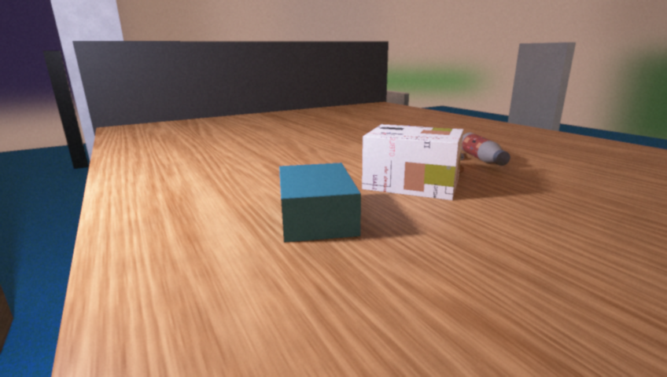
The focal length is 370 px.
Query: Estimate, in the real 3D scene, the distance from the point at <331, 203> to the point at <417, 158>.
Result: ~0.203 meters
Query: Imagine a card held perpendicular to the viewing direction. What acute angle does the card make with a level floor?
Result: ~70 degrees
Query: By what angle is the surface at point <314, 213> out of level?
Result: ~90 degrees
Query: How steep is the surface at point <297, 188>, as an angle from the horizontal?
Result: ~0 degrees
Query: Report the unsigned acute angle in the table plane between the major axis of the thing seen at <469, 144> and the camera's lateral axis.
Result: ~83 degrees
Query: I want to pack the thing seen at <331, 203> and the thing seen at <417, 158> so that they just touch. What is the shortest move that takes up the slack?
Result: ~0.053 meters
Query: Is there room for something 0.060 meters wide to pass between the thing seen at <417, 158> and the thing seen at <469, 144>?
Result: yes
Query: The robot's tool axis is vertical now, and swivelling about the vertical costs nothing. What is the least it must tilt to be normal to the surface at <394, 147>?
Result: ~90 degrees
